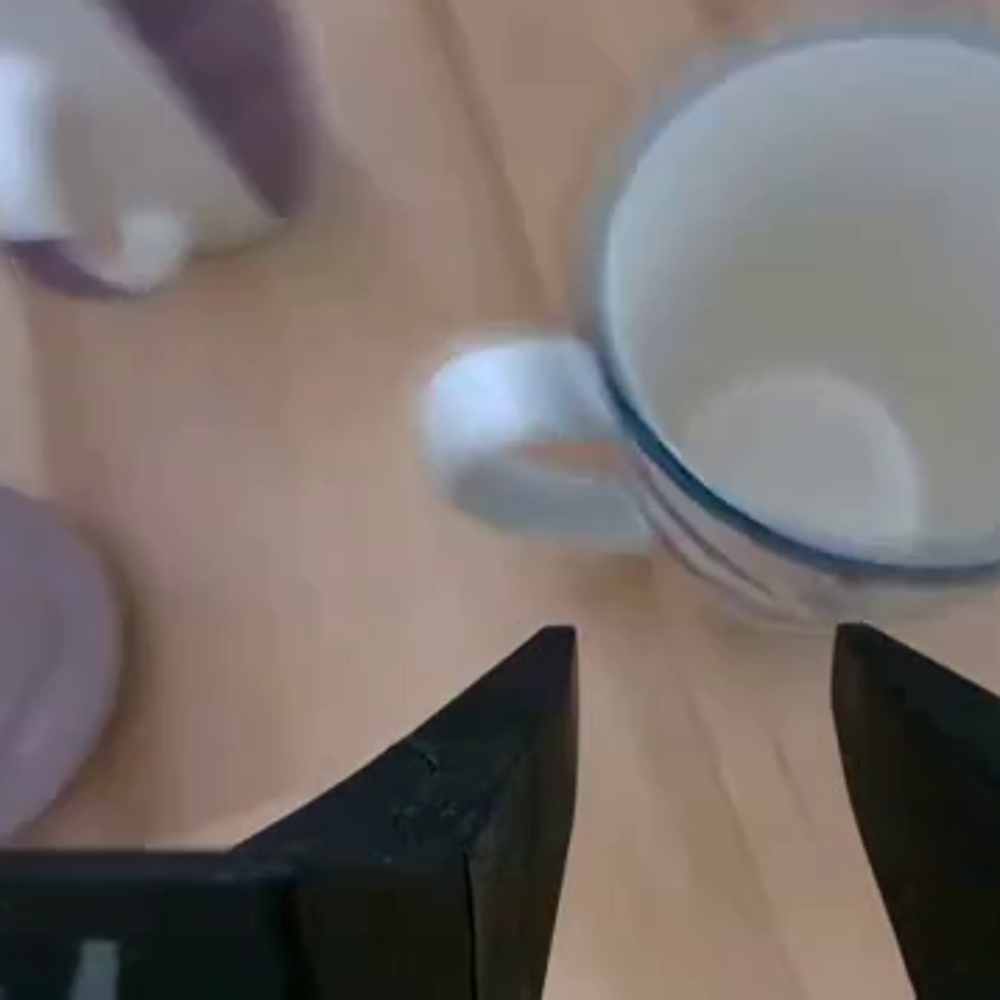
Tell me how far into the scene the white mug at pixel (794,381) sits, measured from the camera. No need to be exact.
Answer: 23 centimeters
Does aligning the hand with the white mug at pixel (794,381) involve moving right? True or false?
Answer: True
